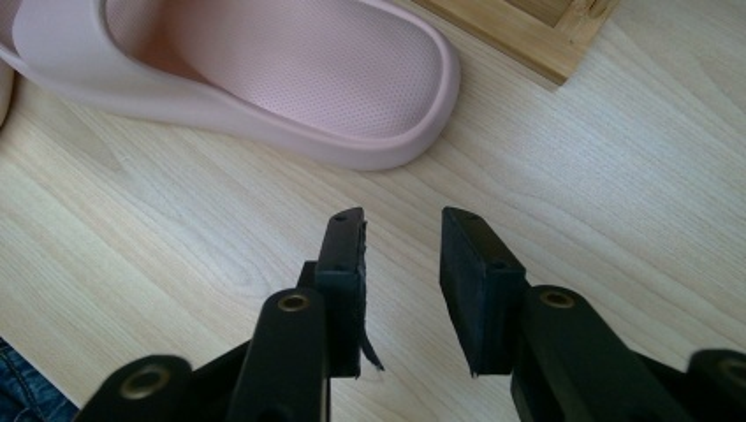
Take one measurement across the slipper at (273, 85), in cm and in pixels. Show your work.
Real span ~ 22.6 cm
Edge pixels: (41, 85), (456, 85)
Span in pixels = 456 - 41 = 415 px
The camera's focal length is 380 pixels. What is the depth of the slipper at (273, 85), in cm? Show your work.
Distance from the camera = focal length * real span / span in pixels = 380 * 22.6 / 415 = 20.7 cm
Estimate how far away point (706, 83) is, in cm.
19.9
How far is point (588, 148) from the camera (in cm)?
20.2
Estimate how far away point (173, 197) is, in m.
0.224
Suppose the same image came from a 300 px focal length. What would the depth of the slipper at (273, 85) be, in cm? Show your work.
Distance from the camera = focal length * real span / span in pixels = 300 * 22.6 / 415 = 16.3 cm
